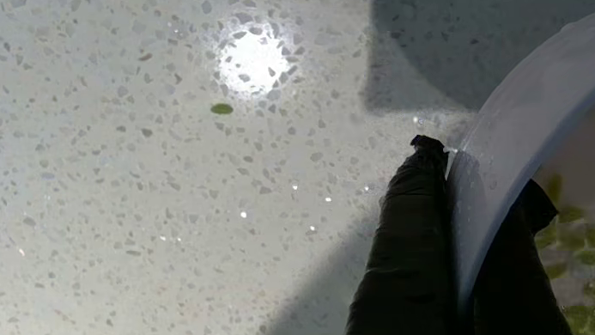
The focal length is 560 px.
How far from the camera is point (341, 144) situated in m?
0.226

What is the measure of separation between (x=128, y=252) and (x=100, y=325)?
0.151 ft

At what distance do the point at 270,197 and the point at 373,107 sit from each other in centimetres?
5.8

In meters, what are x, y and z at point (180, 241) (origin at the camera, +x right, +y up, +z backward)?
(-0.049, -0.033, -0.249)

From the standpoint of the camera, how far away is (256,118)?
22.4 centimetres

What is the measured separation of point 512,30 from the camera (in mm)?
203

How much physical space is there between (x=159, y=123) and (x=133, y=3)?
0.144 feet

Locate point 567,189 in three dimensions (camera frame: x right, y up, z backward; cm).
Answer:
(7.9, -0.6, -15.2)

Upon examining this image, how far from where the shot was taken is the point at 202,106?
0.223 meters

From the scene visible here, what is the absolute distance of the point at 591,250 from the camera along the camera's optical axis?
0.156 m

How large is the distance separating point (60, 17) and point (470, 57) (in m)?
0.147

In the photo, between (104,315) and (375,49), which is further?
(104,315)

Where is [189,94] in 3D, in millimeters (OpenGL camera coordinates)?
(-40, 27, -222)

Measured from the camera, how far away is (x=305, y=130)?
0.225 m

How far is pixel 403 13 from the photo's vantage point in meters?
0.204

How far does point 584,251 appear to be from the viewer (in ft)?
0.512

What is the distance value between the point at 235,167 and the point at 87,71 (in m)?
0.063

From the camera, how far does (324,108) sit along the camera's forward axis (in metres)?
0.221

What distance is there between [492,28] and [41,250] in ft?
0.680
